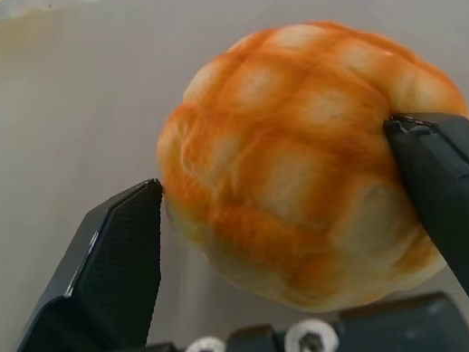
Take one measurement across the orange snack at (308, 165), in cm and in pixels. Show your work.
Actual size ≈ 7.5 cm
Edge pixels: (286, 304), (331, 22)
Size in the image = sqrt((331 - 286)^2 + (304 - 22)^2) = 286 px
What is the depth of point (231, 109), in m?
0.085
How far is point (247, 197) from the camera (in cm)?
7.7
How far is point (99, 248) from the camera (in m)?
0.070
